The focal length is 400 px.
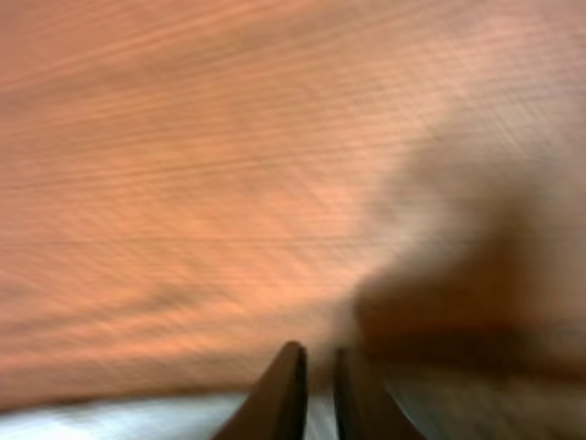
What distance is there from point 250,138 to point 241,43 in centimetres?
3.4

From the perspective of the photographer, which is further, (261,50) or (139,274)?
(139,274)

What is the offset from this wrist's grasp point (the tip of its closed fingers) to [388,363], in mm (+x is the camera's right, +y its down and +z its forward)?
(25, 11, 30)

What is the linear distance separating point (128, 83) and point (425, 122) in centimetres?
11.8

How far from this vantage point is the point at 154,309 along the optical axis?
16.3cm

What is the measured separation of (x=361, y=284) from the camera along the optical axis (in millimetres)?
127

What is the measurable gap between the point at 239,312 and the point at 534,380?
0.10m

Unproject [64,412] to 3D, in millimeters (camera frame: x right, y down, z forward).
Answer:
(-105, 88, 188)

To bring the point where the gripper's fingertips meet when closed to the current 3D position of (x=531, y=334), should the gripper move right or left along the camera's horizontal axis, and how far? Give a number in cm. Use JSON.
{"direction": "right", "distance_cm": 6.2}

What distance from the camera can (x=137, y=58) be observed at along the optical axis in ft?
0.53

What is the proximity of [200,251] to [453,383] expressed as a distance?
0.322 ft

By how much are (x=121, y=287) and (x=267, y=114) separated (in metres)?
0.10

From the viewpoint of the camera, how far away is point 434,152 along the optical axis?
11.6 centimetres

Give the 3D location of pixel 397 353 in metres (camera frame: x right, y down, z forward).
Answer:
(0.033, 0.042, 0.124)

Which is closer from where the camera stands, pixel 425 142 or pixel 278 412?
pixel 278 412

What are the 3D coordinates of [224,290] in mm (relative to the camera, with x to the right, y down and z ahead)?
(-25, 26, 149)

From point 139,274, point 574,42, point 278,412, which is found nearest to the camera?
point 278,412

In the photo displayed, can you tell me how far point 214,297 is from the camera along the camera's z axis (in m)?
0.15

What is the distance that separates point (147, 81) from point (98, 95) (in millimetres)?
26

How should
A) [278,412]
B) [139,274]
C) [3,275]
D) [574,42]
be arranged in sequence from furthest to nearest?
[3,275]
[139,274]
[574,42]
[278,412]

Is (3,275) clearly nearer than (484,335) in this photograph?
No

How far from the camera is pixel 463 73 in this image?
11.2 centimetres

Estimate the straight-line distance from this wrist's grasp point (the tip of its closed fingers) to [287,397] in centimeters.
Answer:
3.0

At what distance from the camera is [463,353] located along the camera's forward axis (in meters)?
0.12

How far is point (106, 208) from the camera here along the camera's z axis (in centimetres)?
17.1

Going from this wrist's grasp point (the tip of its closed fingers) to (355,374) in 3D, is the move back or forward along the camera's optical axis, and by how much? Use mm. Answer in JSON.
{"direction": "back", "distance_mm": 21}

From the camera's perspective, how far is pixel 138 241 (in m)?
0.17
